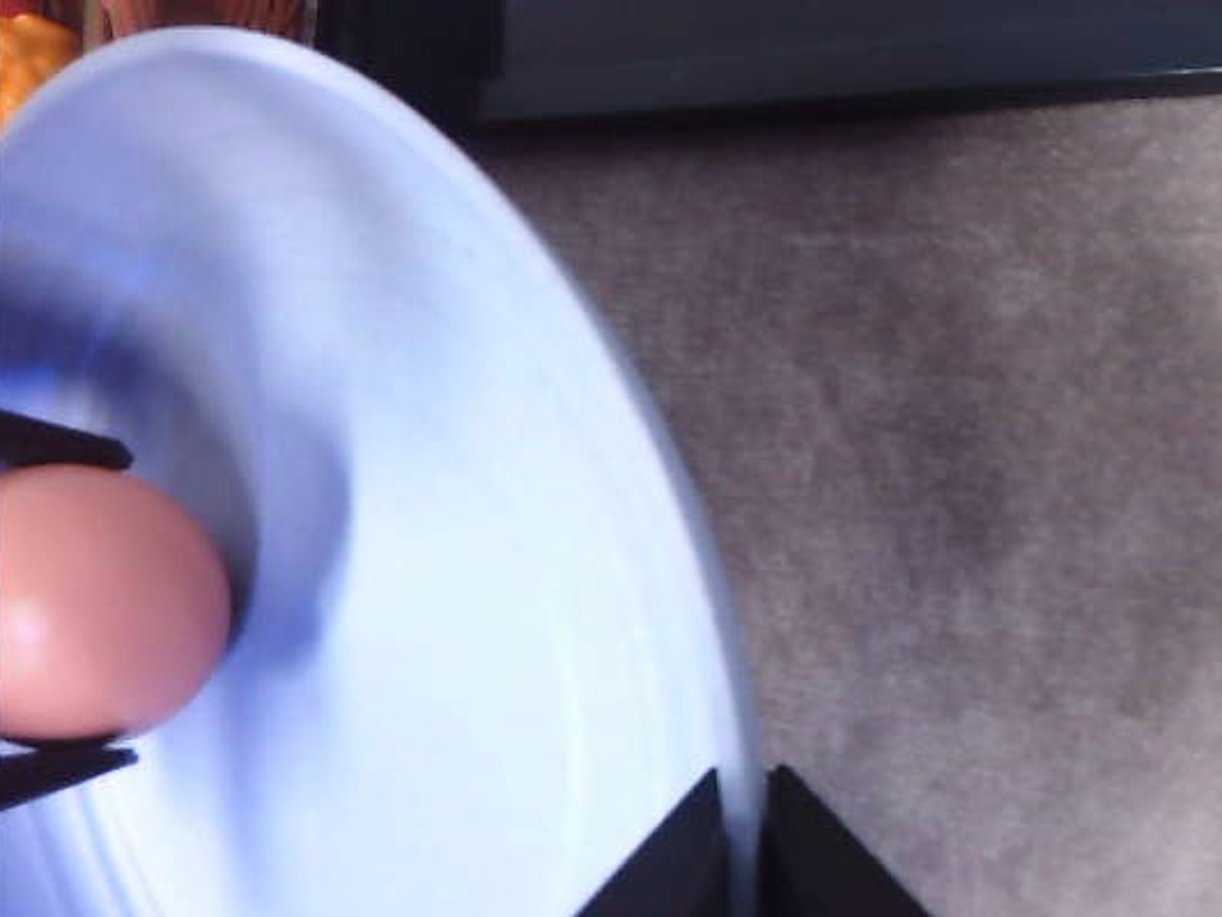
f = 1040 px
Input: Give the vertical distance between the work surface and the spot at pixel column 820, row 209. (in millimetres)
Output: 0
